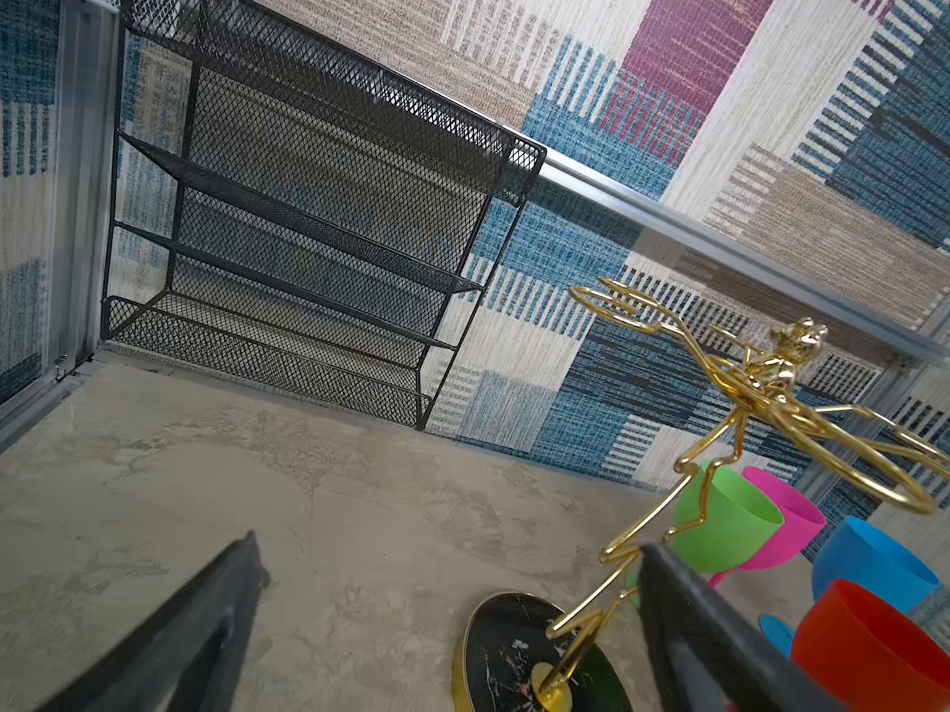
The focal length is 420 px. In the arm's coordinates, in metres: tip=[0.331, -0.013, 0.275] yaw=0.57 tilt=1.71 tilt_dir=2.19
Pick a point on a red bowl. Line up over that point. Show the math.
Red bowl: at (861, 646)
Spot straight below the gripper: below the image
Error right in the image ≈ 0.373 m
Error up in the image ≈ 0.146 m
Image right, in the arm's axes = (cos(yaw), sin(yaw)) = (cos(0.57), sin(0.57)) = (0.842, 0.540)
Image up, in the arm's axes = (-sin(yaw), cos(yaw)) = (-0.540, 0.842)
Move = error right · image right + error up · image up = 0.373 · (0.842, 0.540) + 0.146 · (-0.540, 0.842) = (0.235, 0.324) m
Goal = tip + move = (0.331, -0.013) + (0.235, 0.324) = (0.566, 0.311) m
Length of the move = √(0.235² + 0.324²) = 0.400 m
Already lined up (within 0.02 m)? 0.400 ≥ 0.02, so no
